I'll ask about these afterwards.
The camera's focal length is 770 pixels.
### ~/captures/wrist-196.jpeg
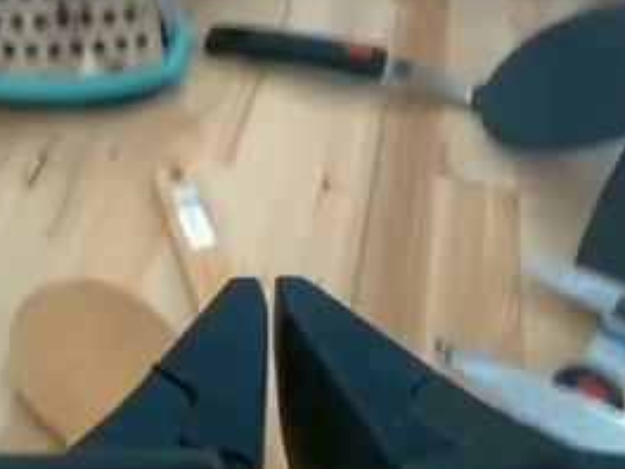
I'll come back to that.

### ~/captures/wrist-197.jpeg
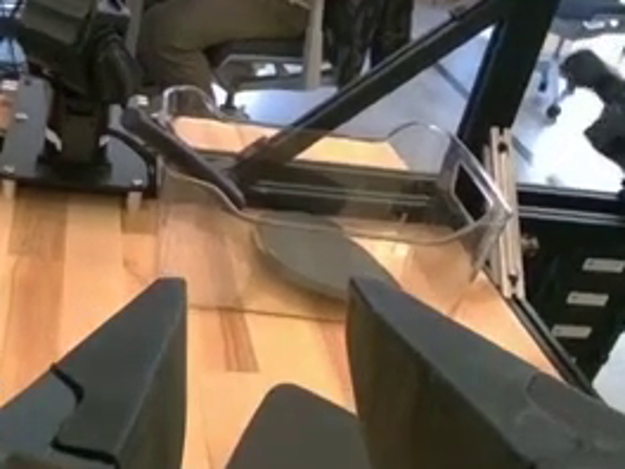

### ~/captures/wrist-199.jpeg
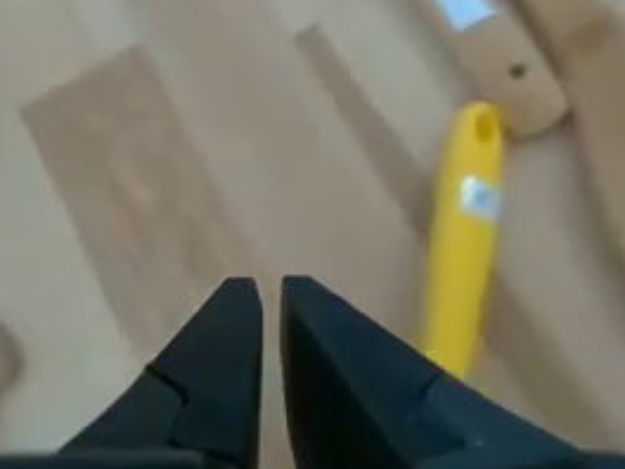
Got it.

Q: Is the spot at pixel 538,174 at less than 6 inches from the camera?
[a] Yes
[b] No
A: [b] No
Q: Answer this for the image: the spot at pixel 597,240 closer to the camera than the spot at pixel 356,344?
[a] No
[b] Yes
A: [a] No
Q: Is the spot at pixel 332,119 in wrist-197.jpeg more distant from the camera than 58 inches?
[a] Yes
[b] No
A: [b] No
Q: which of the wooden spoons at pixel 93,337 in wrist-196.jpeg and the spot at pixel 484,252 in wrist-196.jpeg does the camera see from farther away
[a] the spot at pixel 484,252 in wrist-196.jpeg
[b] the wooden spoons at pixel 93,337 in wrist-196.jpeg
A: [a] the spot at pixel 484,252 in wrist-196.jpeg
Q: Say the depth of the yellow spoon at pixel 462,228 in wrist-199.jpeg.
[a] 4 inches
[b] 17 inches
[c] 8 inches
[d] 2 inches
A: [c] 8 inches
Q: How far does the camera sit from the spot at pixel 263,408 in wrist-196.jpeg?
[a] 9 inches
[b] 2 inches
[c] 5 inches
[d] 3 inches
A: [d] 3 inches
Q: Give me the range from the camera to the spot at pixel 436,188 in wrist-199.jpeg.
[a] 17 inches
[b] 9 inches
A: [b] 9 inches
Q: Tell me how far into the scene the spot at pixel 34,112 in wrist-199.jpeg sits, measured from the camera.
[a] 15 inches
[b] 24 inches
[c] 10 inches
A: [c] 10 inches
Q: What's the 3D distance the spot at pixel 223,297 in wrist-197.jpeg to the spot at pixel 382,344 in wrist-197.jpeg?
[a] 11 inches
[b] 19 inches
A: [b] 19 inches
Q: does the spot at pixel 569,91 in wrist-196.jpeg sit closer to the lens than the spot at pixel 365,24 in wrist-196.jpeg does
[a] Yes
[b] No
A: [a] Yes
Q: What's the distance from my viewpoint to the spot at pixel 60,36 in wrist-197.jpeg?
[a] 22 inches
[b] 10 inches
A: [a] 22 inches
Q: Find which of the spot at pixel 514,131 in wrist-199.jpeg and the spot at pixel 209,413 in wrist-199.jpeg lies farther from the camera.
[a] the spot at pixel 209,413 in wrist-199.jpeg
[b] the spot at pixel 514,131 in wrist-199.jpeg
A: [b] the spot at pixel 514,131 in wrist-199.jpeg
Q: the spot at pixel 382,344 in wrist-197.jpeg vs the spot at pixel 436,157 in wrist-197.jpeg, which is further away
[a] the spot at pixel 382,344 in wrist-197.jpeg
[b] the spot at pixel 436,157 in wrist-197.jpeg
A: [b] the spot at pixel 436,157 in wrist-197.jpeg
